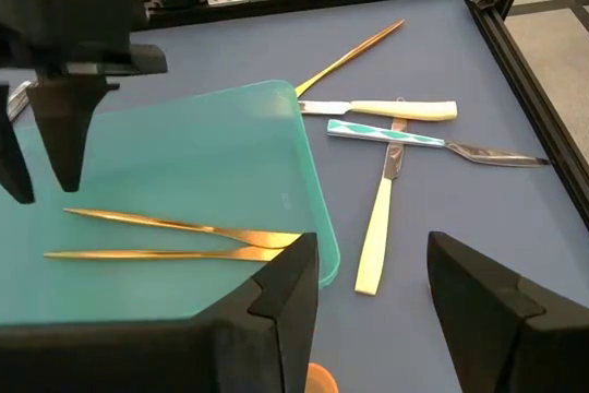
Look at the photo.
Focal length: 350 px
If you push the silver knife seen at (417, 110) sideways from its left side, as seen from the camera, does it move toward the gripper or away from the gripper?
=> away from the gripper
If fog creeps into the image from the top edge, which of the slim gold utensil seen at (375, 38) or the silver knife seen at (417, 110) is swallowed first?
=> the slim gold utensil
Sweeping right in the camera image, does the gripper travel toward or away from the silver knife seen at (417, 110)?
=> toward
